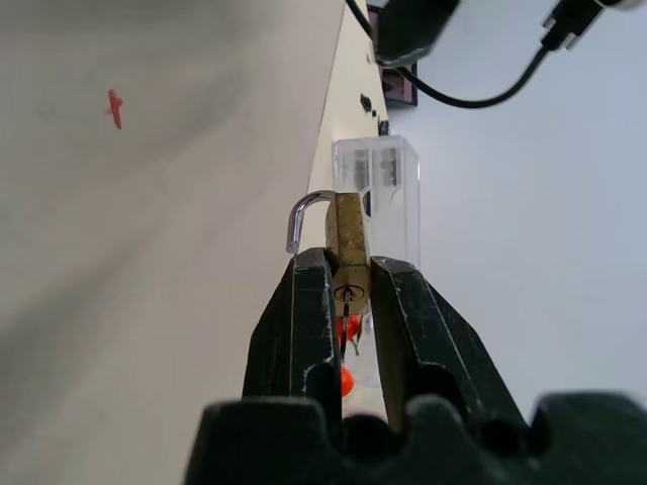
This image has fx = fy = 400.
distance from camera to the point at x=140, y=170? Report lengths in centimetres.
About 17.3 cm.
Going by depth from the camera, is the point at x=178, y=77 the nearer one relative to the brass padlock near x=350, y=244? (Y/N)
N
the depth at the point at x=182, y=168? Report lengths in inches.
Close to 7.8 in.
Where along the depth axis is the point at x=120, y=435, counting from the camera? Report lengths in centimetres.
It's 15.6 cm away.
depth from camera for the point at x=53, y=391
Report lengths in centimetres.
Its depth is about 13.0 cm.
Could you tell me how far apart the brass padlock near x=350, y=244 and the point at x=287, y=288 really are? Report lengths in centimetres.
2.6 cm or so.
